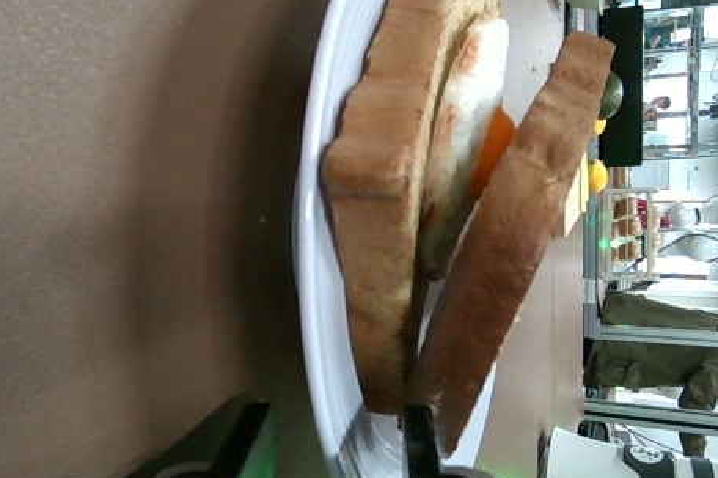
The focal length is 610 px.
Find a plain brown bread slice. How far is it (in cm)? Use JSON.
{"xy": [508, 233], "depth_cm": 14.9}
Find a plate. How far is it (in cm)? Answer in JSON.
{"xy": [362, 442], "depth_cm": 16.4}
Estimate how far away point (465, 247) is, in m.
0.154
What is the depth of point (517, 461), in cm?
57.2
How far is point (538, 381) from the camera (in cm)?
70.8
